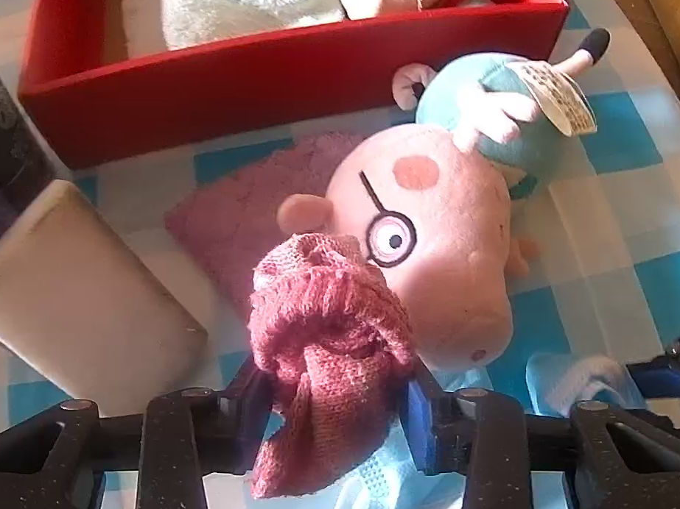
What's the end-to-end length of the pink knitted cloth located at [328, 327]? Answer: 6.1 centimetres.
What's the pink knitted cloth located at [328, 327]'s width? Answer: 3.5 centimetres.
